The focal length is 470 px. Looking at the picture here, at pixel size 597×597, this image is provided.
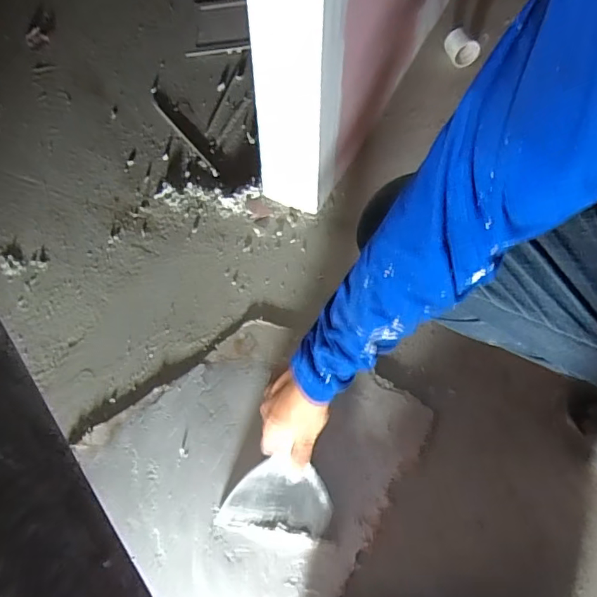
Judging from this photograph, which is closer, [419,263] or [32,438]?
[32,438]

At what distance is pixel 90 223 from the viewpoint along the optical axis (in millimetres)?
849

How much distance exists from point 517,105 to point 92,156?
890 millimetres

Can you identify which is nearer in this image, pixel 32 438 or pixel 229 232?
pixel 32 438

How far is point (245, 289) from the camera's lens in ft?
2.49

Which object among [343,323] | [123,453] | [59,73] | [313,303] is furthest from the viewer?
[59,73]

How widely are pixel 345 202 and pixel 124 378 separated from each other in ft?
1.55

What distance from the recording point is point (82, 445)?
62.2cm

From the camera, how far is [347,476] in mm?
598

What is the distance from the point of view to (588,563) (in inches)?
21.80

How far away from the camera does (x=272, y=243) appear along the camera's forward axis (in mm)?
806

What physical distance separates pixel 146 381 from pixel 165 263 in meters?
0.21

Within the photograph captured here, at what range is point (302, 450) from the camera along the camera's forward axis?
537 mm

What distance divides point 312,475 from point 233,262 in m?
0.37

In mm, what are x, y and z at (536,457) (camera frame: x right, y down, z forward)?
(307, 206, 607)

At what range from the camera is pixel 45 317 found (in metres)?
0.74

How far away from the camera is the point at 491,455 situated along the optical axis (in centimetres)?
61.4

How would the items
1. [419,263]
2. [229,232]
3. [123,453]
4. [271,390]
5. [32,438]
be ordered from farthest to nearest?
[229,232] > [123,453] > [271,390] > [419,263] > [32,438]

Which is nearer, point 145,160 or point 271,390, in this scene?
point 271,390

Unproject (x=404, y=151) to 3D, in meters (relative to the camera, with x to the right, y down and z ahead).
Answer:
(0.201, -0.279, 0.908)

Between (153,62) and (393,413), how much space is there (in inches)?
40.69

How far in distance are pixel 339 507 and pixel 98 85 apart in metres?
1.04

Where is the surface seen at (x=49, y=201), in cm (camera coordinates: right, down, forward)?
(-46.5, -18.0, 88.4)
